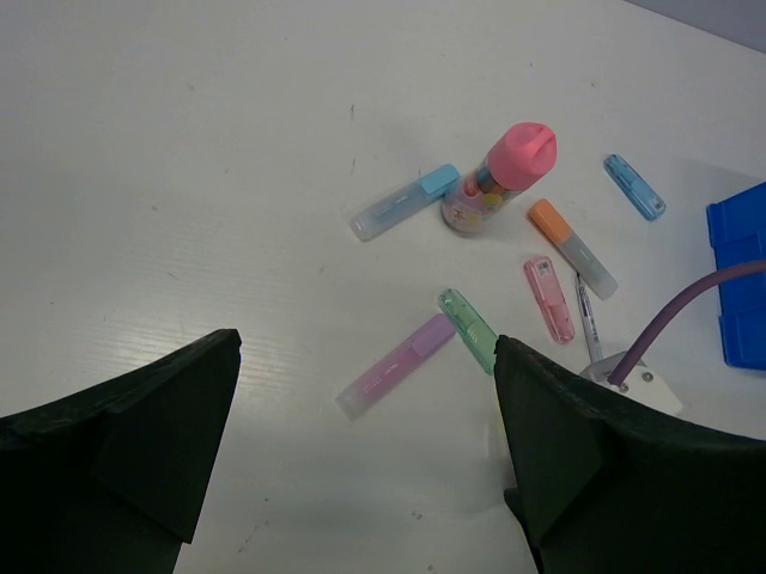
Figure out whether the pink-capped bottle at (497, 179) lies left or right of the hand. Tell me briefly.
Pretty sure it's right.
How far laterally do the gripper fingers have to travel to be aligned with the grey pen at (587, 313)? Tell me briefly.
That's 20.4 centimeters right.
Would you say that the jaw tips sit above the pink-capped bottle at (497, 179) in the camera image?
No.
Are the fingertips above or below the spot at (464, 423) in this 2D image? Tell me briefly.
The fingertips appear above the spot at (464, 423) in the 2D image.
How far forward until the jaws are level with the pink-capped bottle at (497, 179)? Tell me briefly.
Approximately 20.7 centimeters.
